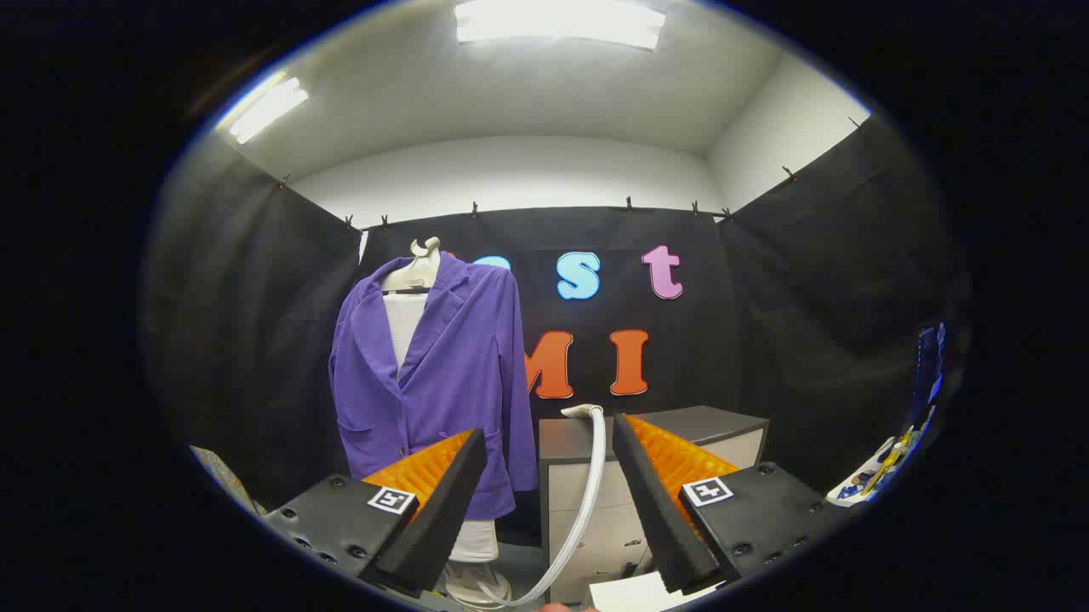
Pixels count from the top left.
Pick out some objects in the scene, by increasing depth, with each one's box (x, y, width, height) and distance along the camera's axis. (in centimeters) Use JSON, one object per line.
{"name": "purple blazer", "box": [328, 252, 210, 268], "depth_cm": 49.7}
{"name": "white clothes hanger", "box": [380, 237, 60, 55], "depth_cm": 58.4}
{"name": "orange letter", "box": [525, 331, 48, 68], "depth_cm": 117.9}
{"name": "orange letter", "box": [610, 330, 39, 65], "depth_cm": 118.2}
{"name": "pink letter", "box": [641, 246, 42, 53], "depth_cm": 126.7}
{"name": "blue letter", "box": [556, 252, 44, 47], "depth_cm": 126.9}

